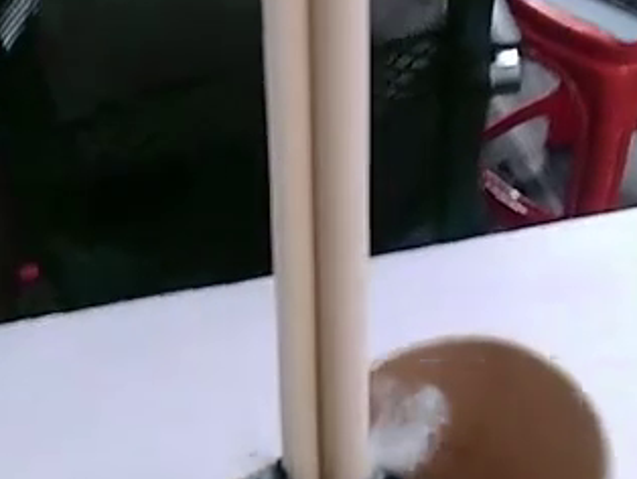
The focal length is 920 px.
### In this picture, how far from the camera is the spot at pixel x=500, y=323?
Approx. 45.0 centimetres

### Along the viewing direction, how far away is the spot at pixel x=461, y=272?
Approx. 47.3 centimetres

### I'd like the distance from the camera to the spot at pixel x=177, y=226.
Approx. 81.0 centimetres

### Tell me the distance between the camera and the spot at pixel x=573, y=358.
Approx. 43.6 centimetres

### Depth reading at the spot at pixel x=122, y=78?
Approx. 72.7 centimetres

